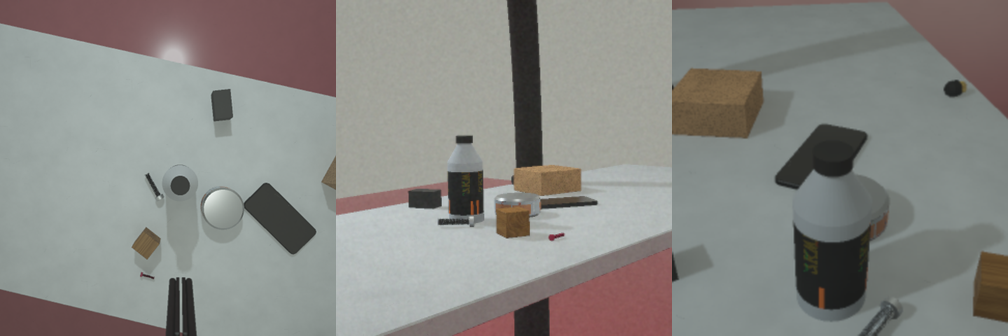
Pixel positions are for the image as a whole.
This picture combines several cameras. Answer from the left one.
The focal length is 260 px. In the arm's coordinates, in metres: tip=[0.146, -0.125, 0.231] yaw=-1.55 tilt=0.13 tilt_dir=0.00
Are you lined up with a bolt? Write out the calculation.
Bolt: pixel (154, 187)
Going straight down, the gripper lands at: (179, 196)
Gap right in the image: about -0.052 m
Gap up in the image: about 0.005 m
Image right, in the arm's axes = (cos(yaw), sin(yaw)) = (cos(-1.55), sin(-1.55)) = (0.021, -1.000)
Image up, in the arm's axes = (-sin(yaw), cos(yaw)) = (1.000, 0.021)
Move = gap right * image right + gap up * image up = -0.052 * (0.021, -1.000) + 0.005 * (1.000, 0.021) = (0.004, 0.052) m
New position = tip + move = (0.146, -0.125) + (0.004, 0.052) = (0.150, -0.073) m
Length of the move = sqrt(0.004^2 + 0.052^2) = 0.052 m
Lined up (within 0.02 m)? 0.052 >= 0.02, so no
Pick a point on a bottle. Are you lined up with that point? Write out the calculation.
Bottle: pixel (180, 183)
Going straight down, the gripper lands at: (179, 196)
Gap right in the image: about 0.002 m
Gap up in the image: about 0.025 m
Image right, in the arm's axes = (cos(yaw), sin(yaw)) = (cos(-1.55), sin(-1.55)) = (0.021, -1.000)
Image up, in the arm's axes = (-sin(yaw), cos(yaw)) = (1.000, 0.021)
Move = gap right * image right + gap up * image up = 0.002 * (0.021, -1.000) + 0.025 * (1.000, 0.021) = (0.025, -0.001) m
New position = tip + move = (0.146, -0.125) + (0.025, -0.001) = (0.171, -0.126) m
Length of the move = sqrt(0.025^2 + (-0.001)^2) = 0.025 m
Lined up (within 0.02 m)? 0.025 >= 0.02, so no
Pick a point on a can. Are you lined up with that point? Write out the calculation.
Can: pixel (222, 208)
Going straight down, the gripper lands at: (179, 196)
Gap right in the image: about 0.084 m
Gap up in the image: about -0.035 m
Image right, in the arm's axes = (cos(yaw), sin(yaw)) = (cos(-1.55), sin(-1.55)) = (0.021, -1.000)
Image up, in the arm's axes = (-sin(yaw), cos(yaw)) = (1.000, 0.021)
Move = gap right * image right + gap up * image up = 0.084 * (0.021, -1.000) + (-0.035) * (1.000, 0.021) = (-0.033, -0.085) m
New position = tip + move = (0.146, -0.125) + (-0.033, -0.085) = (0.113, -0.210) m
Length of the move = sqrt((-0.033)^2 + (-0.085)^2) = 0.091 m
Lined up (within 0.02 m)? 0.091 >= 0.02, so no
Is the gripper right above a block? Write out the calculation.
Block: pixel (146, 243)
Going straight down, the gripper lands at: (179, 196)
Gap right in the image: about -0.065 m
Gap up in the image: about -0.104 m
Image right, in the arm's axes = (cos(yaw), sin(yaw)) = (cos(-1.55), sin(-1.55)) = (0.021, -1.000)
Image up, in the arm's axes = (-sin(yaw), cos(yaw)) = (1.000, 0.021)
Move = gap right * image right + gap up * image up = -0.065 * (0.021, -1.000) + (-0.104) * (1.000, 0.021) = (-0.105, 0.063) m
New position = tip + move = (0.146, -0.125) + (-0.105, 0.063) = (0.041, -0.062) m
Length of the move = sqrt((-0.105)^2 + 0.063^2) = 0.122 m
Lined up (within 0.02 m)? 0.122 >= 0.02, so no
